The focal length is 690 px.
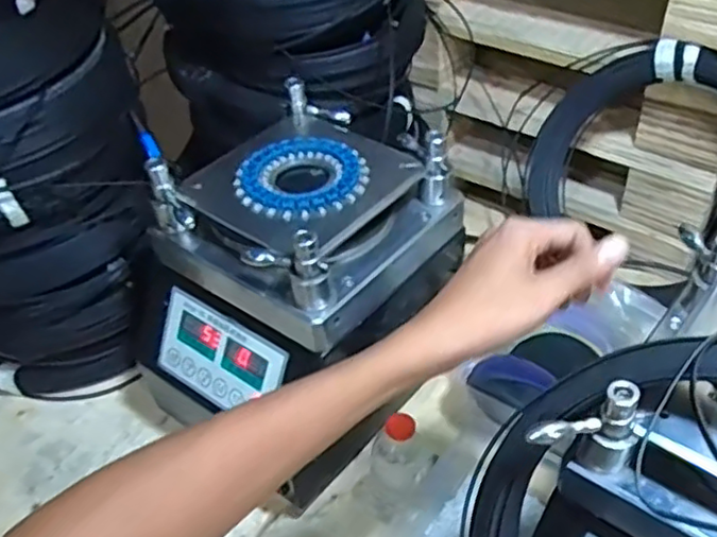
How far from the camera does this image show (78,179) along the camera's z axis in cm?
69.1

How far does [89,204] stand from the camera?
0.710 metres

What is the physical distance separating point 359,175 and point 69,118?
271 mm

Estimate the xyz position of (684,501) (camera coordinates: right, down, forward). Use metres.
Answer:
(0.205, 0.147, 0.402)

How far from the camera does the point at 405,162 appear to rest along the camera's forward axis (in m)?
0.652

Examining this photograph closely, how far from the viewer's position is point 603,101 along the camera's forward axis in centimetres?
87.5

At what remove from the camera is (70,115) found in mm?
671

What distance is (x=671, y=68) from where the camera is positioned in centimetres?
82.5

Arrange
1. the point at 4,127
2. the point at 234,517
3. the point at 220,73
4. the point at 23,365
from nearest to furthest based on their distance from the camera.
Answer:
the point at 234,517
the point at 4,127
the point at 23,365
the point at 220,73

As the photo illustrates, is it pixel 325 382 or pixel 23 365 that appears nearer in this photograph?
pixel 325 382

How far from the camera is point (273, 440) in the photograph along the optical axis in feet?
1.241

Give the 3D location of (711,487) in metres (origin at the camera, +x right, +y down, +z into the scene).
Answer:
(0.224, 0.139, 0.406)

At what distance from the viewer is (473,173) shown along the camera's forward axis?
119.6 centimetres

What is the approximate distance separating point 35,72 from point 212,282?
23.5 cm

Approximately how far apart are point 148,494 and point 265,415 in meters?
0.072

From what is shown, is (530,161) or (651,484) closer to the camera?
(651,484)

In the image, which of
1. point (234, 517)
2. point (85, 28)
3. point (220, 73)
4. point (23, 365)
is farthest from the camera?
point (220, 73)

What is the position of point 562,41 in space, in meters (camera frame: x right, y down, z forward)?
(0.282, -0.305, 0.967)

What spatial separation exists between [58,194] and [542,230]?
0.471 m

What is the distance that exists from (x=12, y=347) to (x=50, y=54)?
11.81 inches

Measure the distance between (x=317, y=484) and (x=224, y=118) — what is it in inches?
19.58

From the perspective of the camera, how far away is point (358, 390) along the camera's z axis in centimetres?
39.0
